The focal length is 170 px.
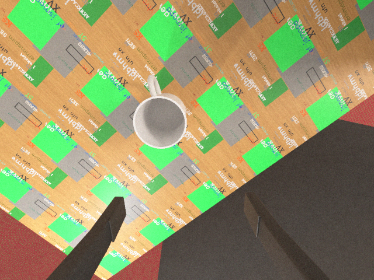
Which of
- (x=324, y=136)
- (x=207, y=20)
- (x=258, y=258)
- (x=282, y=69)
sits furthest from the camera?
(x=324, y=136)

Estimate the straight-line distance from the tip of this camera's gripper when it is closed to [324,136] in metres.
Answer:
0.810

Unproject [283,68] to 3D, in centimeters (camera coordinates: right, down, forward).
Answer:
(20.4, -15.0, 37.1)

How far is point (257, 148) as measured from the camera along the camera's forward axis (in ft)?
1.389

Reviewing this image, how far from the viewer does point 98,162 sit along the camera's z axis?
428 millimetres

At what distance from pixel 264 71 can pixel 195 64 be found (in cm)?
14.5

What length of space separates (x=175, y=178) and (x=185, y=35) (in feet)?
1.059

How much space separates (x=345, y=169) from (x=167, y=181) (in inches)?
21.70

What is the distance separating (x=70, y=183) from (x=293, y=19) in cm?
62.1

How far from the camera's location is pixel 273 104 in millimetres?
393

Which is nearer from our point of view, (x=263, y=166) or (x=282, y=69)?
(x=282, y=69)

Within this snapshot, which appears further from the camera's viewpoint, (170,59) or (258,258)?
(258,258)

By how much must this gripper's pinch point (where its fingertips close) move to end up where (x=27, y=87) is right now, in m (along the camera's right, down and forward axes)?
(-0.338, -0.155, 0.256)

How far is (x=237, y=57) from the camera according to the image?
0.362 m

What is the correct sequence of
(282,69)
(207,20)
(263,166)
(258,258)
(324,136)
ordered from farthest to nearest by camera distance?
(324,136) → (258,258) → (263,166) → (282,69) → (207,20)

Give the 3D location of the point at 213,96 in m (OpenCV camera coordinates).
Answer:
(0.060, -0.096, 0.385)

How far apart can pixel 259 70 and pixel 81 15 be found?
370 millimetres

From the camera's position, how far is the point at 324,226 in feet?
1.528

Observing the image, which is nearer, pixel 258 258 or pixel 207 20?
pixel 207 20

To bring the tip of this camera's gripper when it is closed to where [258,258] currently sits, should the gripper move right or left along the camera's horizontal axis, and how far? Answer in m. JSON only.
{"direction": "right", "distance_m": 0.213}

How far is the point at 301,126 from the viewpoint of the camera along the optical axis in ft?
1.342

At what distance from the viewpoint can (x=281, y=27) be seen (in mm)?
347

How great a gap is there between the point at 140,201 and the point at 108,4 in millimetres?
439

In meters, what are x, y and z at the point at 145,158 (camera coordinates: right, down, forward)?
(-0.102, 0.045, 0.427)

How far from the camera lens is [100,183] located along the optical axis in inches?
17.52

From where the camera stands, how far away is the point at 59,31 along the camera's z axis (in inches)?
13.49

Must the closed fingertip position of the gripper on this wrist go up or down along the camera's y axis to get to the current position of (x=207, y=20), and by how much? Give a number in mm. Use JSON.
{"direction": "up", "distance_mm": 276}
